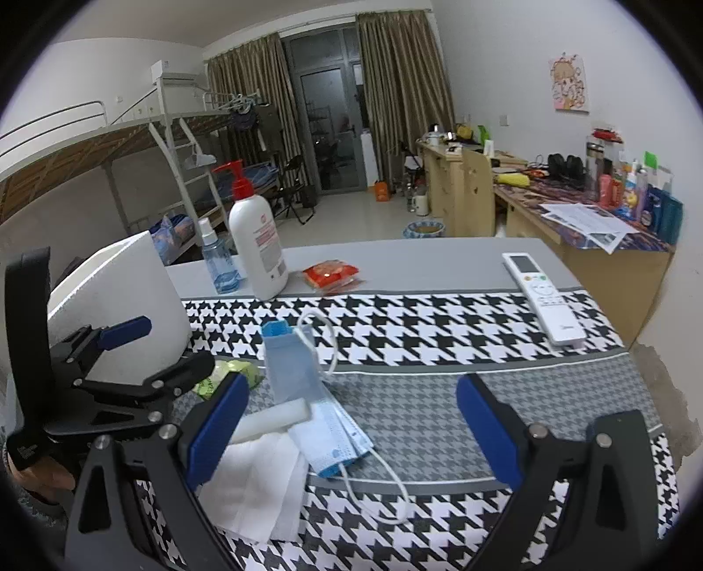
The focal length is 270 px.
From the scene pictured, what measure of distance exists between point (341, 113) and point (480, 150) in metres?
2.40

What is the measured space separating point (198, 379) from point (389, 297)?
0.840 feet

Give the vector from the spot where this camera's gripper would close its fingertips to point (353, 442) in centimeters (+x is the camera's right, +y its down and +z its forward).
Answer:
(0.0, 7.2, 5.6)

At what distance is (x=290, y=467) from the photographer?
17.6cm

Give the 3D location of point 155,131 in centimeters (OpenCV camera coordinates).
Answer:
(-135.4, -115.2, 120.7)

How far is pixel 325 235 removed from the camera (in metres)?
2.51

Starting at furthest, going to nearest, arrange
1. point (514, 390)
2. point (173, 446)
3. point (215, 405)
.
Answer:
1. point (514, 390)
2. point (215, 405)
3. point (173, 446)

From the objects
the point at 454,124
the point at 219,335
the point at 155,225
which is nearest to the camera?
the point at 219,335

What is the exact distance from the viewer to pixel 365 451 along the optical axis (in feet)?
0.59

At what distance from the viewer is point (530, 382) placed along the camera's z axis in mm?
204

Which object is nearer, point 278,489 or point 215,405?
point 215,405

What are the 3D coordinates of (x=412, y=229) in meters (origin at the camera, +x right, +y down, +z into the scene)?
(0.390, -0.456, 1.680)

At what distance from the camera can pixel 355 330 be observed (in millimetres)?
305

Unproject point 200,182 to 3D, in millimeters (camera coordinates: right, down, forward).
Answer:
(-2001, -1551, 2915)

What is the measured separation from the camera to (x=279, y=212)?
328.5cm

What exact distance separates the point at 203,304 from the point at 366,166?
11.830 feet

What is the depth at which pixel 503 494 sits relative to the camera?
0.13 m

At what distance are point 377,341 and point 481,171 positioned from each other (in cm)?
86.1

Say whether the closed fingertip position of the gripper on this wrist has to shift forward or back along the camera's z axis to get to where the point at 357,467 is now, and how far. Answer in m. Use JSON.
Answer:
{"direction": "forward", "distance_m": 0.047}

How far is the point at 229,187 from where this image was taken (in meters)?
2.89

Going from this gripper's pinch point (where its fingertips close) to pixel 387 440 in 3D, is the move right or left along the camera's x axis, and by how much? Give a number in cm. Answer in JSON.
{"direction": "right", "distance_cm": 2.7}

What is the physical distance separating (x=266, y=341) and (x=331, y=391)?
0.09m

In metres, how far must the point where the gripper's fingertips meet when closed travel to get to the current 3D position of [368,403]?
0.11

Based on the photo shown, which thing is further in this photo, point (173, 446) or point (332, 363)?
point (332, 363)

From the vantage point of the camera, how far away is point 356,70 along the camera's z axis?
269.4 cm

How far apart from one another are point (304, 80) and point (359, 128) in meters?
1.13

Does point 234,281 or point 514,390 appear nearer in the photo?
point 514,390
